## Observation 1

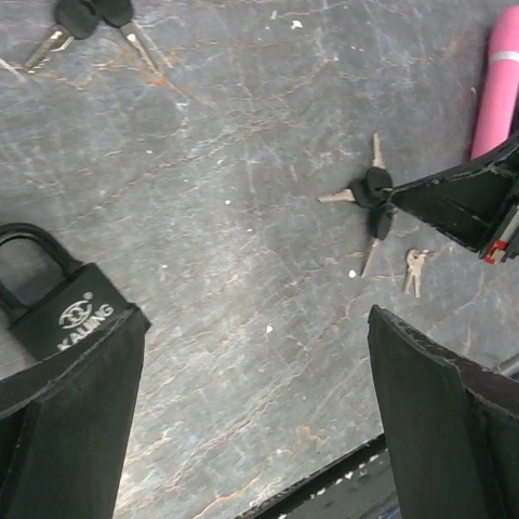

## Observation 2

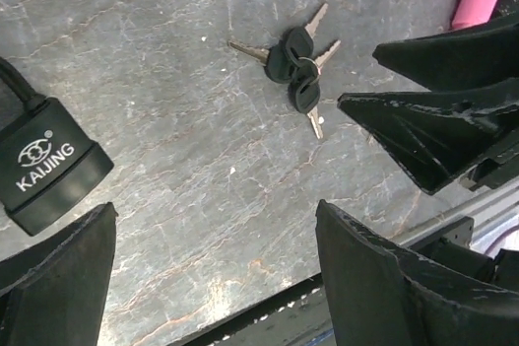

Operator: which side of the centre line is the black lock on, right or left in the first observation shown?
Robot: Left
